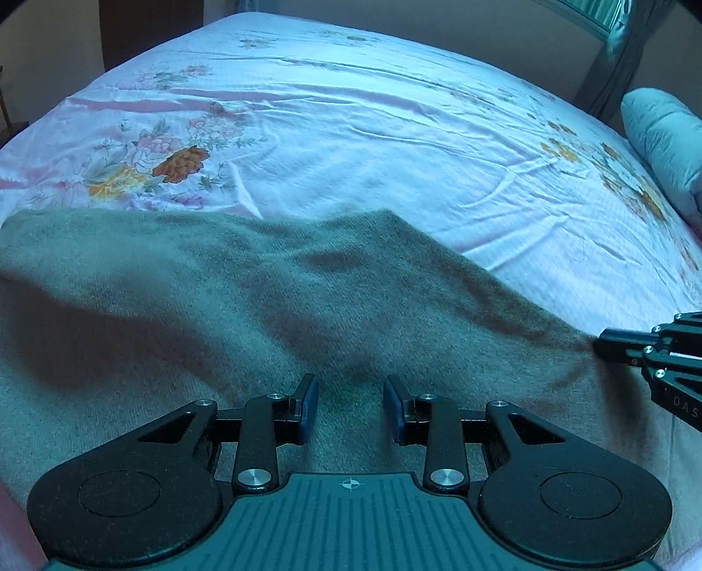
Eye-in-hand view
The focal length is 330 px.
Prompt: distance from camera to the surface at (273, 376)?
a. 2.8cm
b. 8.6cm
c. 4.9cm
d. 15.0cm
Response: d

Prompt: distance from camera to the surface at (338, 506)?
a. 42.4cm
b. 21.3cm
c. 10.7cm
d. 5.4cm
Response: d

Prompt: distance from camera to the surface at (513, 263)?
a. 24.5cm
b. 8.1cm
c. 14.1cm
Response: a

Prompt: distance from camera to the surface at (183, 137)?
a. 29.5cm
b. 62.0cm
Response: a

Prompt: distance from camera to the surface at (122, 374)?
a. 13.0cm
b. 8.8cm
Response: a

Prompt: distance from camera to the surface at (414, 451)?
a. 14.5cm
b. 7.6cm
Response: a

